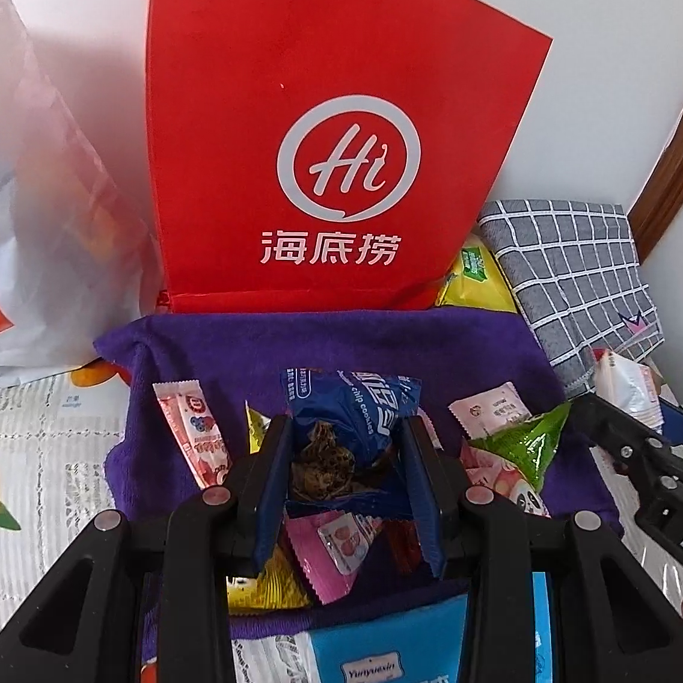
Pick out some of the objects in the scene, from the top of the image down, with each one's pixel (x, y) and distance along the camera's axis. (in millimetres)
1. gray checkered pouch: [571, 268]; 375 mm
2. yellow snack packet: [475, 279]; 332 mm
3. purple towel: [457, 353]; 316 mm
4. pink snack packet: [184, 406]; 199 mm
5. green snack packet: [531, 444]; 222 mm
6. pink snack packet: [483, 468]; 204 mm
7. pink snack packet: [329, 548]; 153 mm
8. yellow snack packet: [277, 587]; 144 mm

